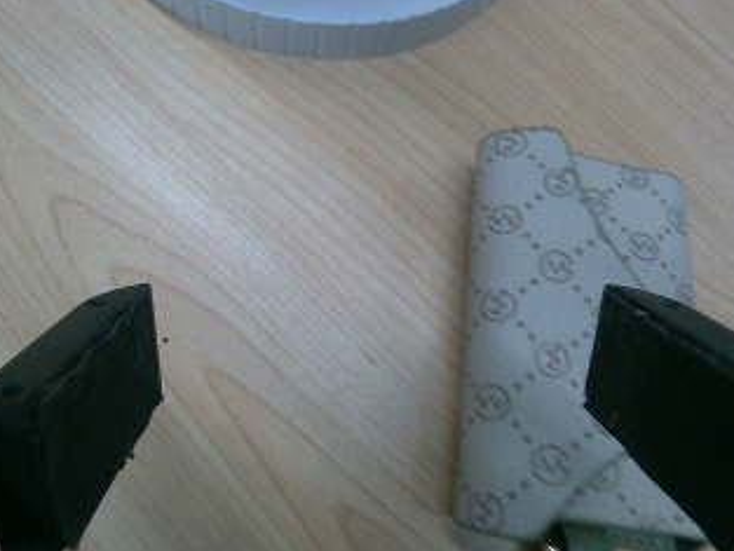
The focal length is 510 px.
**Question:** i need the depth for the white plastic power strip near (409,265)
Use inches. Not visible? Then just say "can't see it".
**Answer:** can't see it

**Question:** How far does the surface at (256,141) lie from the point of view of this shot (inches)?
**Answer:** 6.1 inches, roughly.

